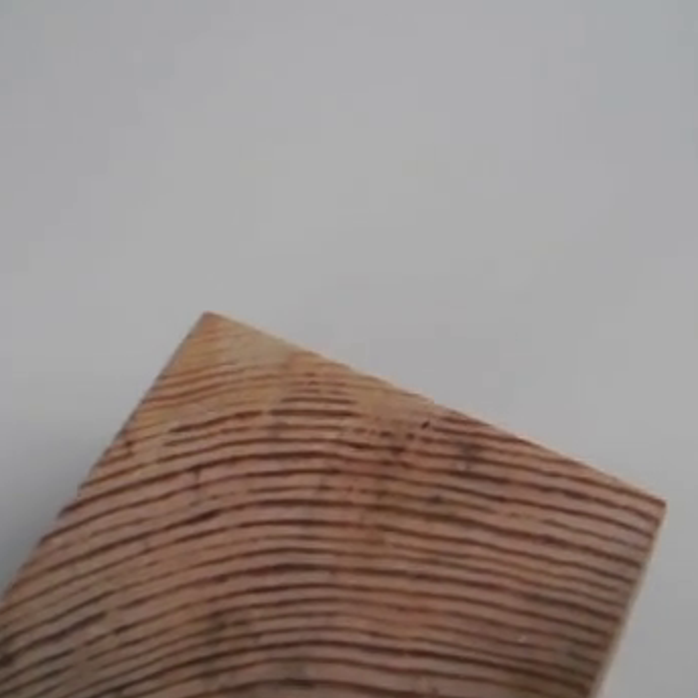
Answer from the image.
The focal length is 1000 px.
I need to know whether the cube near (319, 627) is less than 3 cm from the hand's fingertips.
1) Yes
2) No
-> 1
